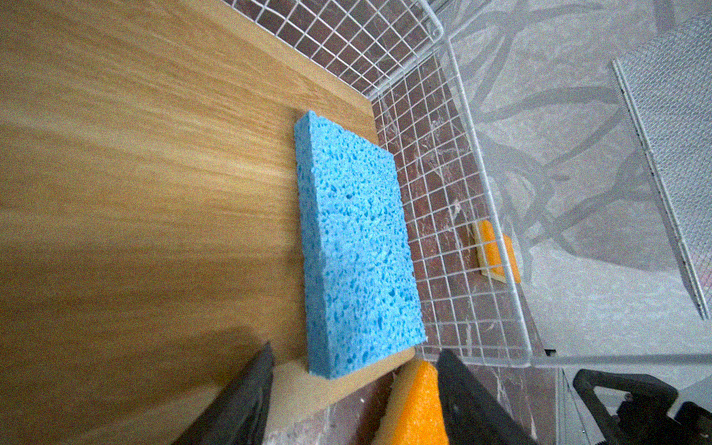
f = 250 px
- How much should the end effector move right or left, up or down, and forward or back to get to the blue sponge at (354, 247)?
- Right 0.00 m, then up 0.02 m, then forward 0.05 m
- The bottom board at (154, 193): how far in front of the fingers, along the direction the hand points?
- About 0.02 m
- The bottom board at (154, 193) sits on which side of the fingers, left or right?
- Left
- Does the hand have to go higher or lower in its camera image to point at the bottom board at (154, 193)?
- Up
